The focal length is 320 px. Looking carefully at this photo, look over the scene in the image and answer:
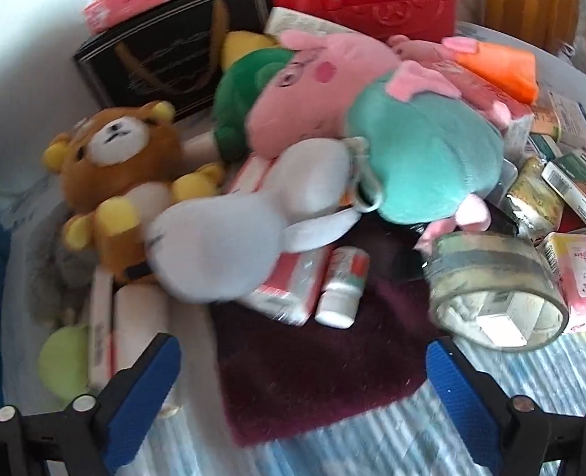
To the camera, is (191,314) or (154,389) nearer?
(154,389)

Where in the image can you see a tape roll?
(497, 297)

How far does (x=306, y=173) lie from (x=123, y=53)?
340 millimetres

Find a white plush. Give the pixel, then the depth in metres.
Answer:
[240,251], 0.153 metres

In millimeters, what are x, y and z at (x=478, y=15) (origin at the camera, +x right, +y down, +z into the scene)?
(509, -630, 601)

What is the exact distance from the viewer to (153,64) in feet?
1.14

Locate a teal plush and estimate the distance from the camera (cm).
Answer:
[425, 158], 16.5 cm

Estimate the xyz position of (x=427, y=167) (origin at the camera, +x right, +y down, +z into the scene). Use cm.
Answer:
(7.6, -4.1, 16.6)

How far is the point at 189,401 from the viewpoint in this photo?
20.8 cm

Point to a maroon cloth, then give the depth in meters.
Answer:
[312, 364], 0.198 meters

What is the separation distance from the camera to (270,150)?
0.23m

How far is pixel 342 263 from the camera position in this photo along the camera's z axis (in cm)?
21.2

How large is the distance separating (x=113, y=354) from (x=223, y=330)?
92 millimetres

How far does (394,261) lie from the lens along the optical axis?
0.715 ft

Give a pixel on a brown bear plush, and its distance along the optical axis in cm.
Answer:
[117,179], 22.1 cm

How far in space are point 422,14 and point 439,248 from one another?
409 mm

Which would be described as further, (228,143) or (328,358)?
(228,143)

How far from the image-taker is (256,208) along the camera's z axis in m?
0.17

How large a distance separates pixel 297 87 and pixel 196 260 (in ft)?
0.48

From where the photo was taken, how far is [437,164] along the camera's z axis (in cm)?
16.3

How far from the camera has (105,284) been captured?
241 mm

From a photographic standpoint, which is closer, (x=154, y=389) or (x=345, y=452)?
(x=154, y=389)
